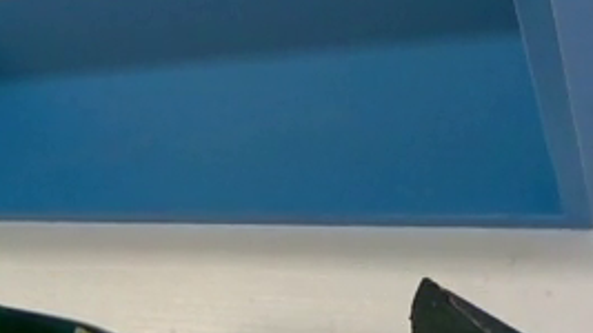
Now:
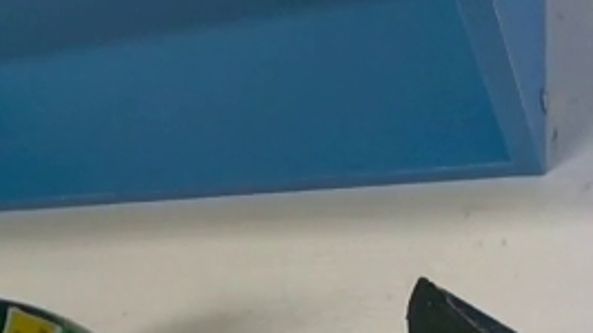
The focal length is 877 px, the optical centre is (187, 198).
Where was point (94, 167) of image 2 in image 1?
[149, 186]
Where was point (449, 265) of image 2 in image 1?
[495, 310]
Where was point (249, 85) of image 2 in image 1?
[306, 118]
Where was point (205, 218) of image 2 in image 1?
[256, 245]
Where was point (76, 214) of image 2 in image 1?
[129, 230]
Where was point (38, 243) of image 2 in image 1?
[90, 255]
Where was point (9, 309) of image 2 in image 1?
[76, 330]
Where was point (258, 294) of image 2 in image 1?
[306, 323]
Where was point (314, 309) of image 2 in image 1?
out of view
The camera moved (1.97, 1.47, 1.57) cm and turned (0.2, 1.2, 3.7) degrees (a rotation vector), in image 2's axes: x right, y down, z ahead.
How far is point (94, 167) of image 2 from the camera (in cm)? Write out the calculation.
Match in image 1: (149, 186)
Lens distortion: small
With the camera's turn undone = (149, 186) rotated by (-0.2, -1.2, -3.7) degrees = (130, 192)
Shift in x = 130 - 94 = 36 px
Pixels from centre = 130 - 187 = -57 px
Depth = (focal length * move right - pixels from centre * move ahead) / shift = (877 * 1.97 - (-57) * 1.57) / 36 = (1727.69 - (-89.49)) / 36 = 1817.18 / 36 = 50.5 cm
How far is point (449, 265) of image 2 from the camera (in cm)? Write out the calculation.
Match in image 1: (495, 310)
Lens distortion: small
With the camera's turn undone = (495, 310) rotated by (-0.2, -1.2, -3.7) degrees = (481, 293)
Shift in x = 481 - 449 = 32 px
Pixels from centre = 481 - 187 = 294 px
Depth = (focal length * move right - pixels from centre * move ahead) / shift = (877 * 1.97 - 294 * 1.57) / 32 = (1727.69 - 461.58) / 32 = 1266.11 / 32 = 39.6 cm
